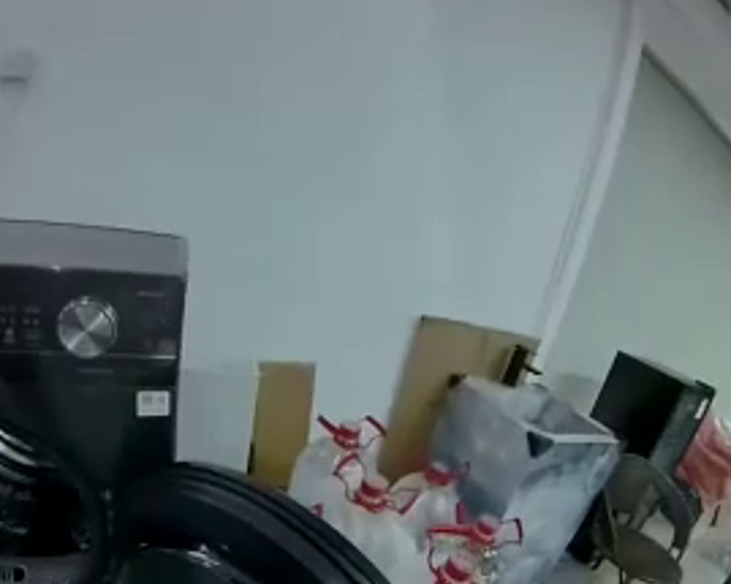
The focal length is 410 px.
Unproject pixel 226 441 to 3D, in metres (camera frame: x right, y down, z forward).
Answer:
(-0.424, 0.441, 1.146)

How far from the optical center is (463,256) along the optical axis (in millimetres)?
1527

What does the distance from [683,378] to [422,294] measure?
1402 mm

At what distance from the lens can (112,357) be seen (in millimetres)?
426

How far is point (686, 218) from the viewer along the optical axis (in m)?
2.187

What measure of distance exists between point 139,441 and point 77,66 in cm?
111.5

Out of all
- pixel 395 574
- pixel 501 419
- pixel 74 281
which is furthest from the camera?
pixel 501 419

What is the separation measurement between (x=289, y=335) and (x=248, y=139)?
614mm

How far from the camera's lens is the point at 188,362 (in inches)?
48.35

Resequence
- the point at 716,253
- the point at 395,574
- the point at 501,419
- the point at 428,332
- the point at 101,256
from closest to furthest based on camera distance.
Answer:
the point at 101,256, the point at 395,574, the point at 501,419, the point at 428,332, the point at 716,253

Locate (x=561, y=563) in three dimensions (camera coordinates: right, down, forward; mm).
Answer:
(1050, 1355, 1715)

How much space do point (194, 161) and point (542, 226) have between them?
1.294 m

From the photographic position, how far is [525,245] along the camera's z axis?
1.632 metres

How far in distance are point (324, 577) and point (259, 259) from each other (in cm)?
108.8

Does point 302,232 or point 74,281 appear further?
point 302,232

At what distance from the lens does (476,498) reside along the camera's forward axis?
1273mm

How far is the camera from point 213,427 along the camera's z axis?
109.8cm

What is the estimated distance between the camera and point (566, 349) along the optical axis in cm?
203.2

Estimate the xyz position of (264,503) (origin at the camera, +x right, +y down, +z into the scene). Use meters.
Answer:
(-0.090, 0.184, 0.323)

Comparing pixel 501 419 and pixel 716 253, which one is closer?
pixel 501 419

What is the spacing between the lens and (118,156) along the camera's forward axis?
1.077 metres

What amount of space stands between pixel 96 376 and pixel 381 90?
3.911ft

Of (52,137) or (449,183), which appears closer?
(52,137)
